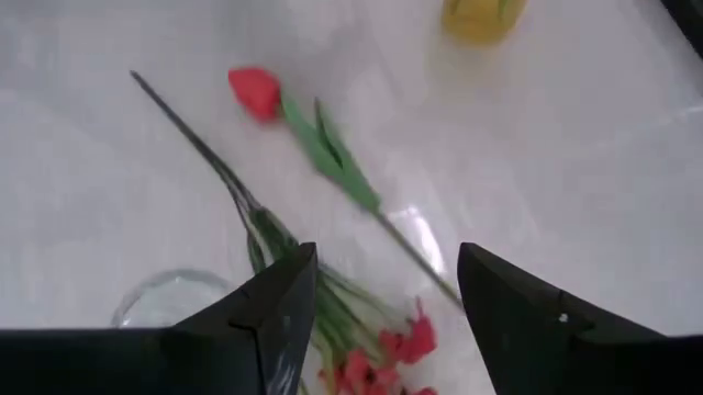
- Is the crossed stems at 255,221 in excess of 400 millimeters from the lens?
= No.
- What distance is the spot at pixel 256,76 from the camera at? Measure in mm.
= 273
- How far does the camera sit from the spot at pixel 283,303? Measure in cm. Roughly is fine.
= 7
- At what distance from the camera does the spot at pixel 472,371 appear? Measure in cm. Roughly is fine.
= 24
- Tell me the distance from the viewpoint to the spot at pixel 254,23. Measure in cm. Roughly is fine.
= 32
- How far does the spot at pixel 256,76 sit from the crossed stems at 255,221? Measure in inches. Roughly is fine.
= 4
